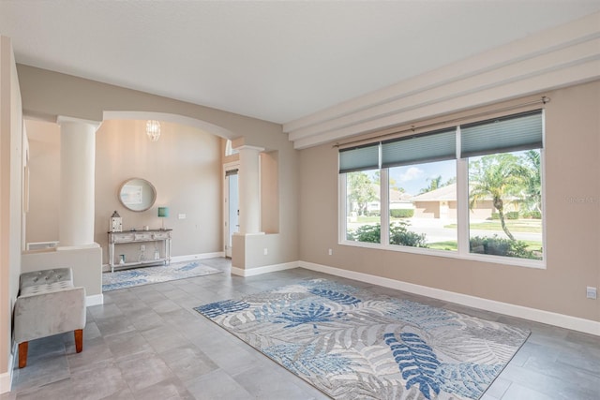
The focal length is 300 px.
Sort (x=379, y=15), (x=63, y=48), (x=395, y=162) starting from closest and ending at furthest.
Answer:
(x=379, y=15) < (x=63, y=48) < (x=395, y=162)

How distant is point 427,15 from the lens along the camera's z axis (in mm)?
2746

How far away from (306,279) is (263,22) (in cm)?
420

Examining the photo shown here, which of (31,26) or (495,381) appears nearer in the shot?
(495,381)

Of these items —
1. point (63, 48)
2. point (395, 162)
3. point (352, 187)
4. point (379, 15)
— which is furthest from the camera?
point (352, 187)

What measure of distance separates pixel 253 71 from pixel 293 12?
1305 millimetres

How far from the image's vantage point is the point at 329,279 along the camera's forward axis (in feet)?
18.1

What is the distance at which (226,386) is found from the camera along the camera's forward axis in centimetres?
227

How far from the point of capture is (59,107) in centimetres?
386

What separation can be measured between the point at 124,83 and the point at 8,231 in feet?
9.01

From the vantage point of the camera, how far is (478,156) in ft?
13.4

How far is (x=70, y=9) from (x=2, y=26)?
871 millimetres

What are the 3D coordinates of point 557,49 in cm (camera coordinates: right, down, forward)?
(265, -155, 304)

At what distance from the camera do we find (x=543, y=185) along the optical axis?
350 cm

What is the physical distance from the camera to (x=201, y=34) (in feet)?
9.95

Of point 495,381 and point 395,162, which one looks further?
point 395,162

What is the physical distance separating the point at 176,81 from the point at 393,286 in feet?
15.0

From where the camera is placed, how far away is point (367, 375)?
238 centimetres

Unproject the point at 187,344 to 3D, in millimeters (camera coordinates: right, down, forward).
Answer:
(-1124, 1448, 2965)

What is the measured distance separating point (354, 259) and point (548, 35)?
13.5ft

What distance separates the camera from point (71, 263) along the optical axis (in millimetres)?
3947

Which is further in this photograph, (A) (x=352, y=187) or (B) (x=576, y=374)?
(A) (x=352, y=187)

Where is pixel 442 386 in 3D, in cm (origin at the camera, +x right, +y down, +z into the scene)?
(107, 141, 223)
